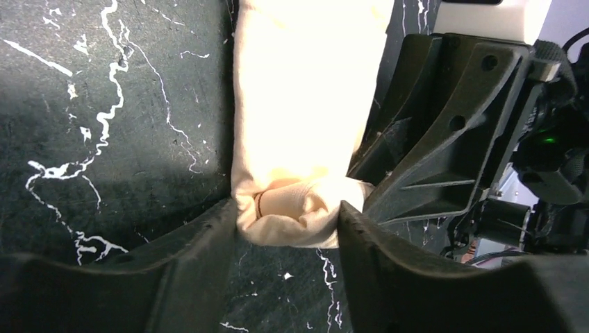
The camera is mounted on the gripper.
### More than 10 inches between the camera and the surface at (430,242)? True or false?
true

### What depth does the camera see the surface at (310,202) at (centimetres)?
13.7 centimetres

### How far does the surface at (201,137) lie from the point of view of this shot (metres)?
0.135 metres

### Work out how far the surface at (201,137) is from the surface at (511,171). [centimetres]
64.2 centimetres

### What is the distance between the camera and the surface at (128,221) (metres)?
0.119 metres

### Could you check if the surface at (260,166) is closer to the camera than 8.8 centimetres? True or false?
false

